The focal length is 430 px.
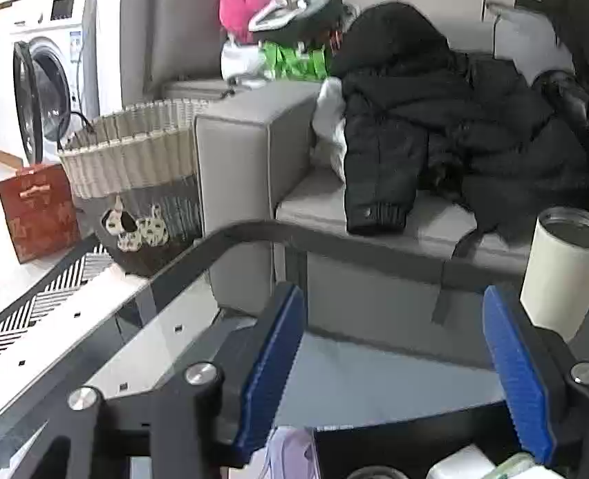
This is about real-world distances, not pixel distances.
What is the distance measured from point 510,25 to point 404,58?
296mm

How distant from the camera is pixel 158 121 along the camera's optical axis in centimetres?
123.3

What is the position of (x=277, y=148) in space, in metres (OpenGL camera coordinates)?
(-0.036, 0.176, -0.826)

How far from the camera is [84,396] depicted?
7.9 cm

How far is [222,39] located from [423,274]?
110.9 cm

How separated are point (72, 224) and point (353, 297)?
1173 mm

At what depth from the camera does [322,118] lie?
95.3 cm

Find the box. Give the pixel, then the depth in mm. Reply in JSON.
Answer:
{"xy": [397, 437], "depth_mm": 242}

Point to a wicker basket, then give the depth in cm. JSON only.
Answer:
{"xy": [135, 164], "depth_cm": 101.0}

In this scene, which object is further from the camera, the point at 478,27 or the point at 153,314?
the point at 478,27

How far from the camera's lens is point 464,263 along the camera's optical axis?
50.9 cm

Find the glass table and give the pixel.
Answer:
(155, 343)

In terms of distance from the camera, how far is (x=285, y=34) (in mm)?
1125

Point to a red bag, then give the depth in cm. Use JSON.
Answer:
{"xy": [38, 209], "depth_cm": 120.2}

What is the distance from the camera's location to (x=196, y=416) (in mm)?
74

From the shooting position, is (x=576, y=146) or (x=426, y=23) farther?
(x=426, y=23)

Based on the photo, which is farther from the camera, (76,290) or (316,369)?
(76,290)

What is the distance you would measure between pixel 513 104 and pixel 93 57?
1276 mm

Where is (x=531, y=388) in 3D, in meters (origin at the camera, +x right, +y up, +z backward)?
(0.045, -0.032, -0.072)

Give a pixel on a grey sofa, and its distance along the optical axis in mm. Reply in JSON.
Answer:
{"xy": [259, 150], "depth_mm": 795}

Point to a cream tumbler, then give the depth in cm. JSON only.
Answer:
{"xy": [570, 267], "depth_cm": 30.8}

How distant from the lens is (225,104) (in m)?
0.865

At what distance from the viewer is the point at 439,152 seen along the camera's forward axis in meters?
0.821
